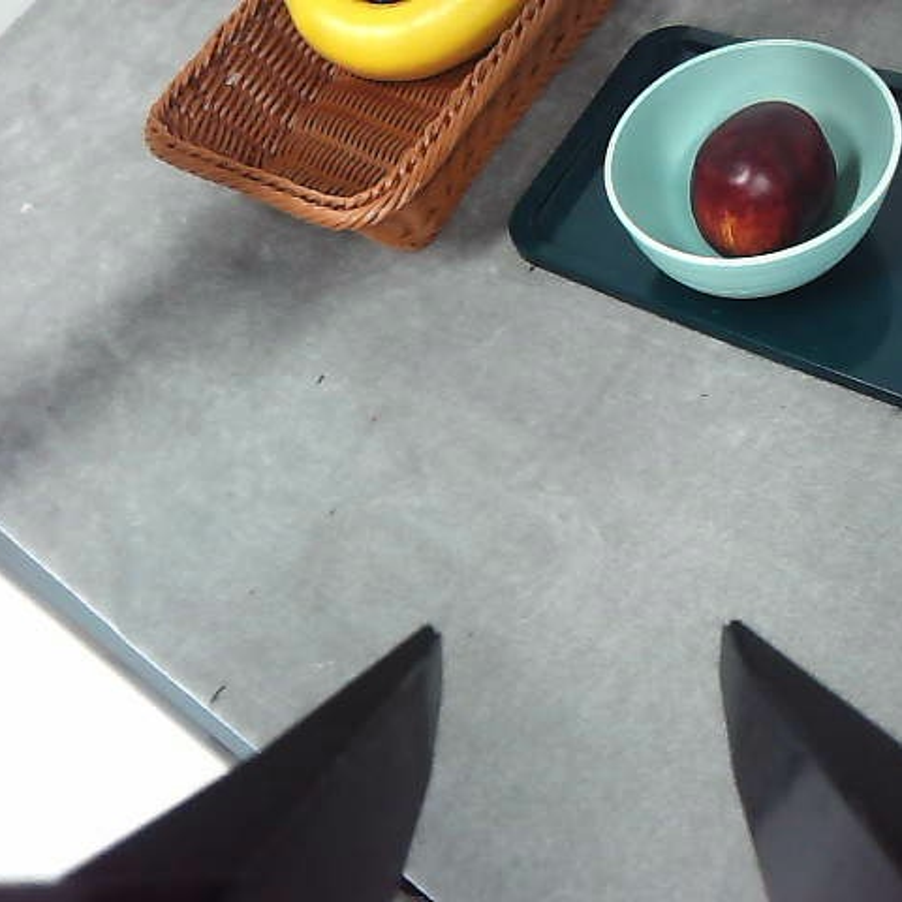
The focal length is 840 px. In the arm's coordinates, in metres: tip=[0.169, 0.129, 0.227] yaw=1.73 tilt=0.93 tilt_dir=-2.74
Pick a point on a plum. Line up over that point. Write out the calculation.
Plum: pixel (763, 179)
Spot straight below the gripper: (759, 821)
Offset right in the image ≈ 0.033 m
Offset up in the image ≈ 0.232 m
Image right, in the arm's axes = (cos(yaw), sin(yaw)) = (cos(1.73), sin(1.73)) = (-0.159, 0.987)
Image up, in the arm's axes = (-sin(yaw), cos(yaw)) = (-0.987, -0.159)
Move = offset right × image right + offset up × image up = 0.033 × (-0.159, 0.987) + 0.232 × (-0.987, -0.159) = (-0.234, -0.004) m
New position = tip + move = (0.169, 0.129) + (-0.234, -0.004) = (-0.065, 0.125) m
Distance to move = √((-0.234)² + (-0.004)²) = 0.234 m
Lined up already (within 0.02 m)? 0.234 ≥ 0.02, so no
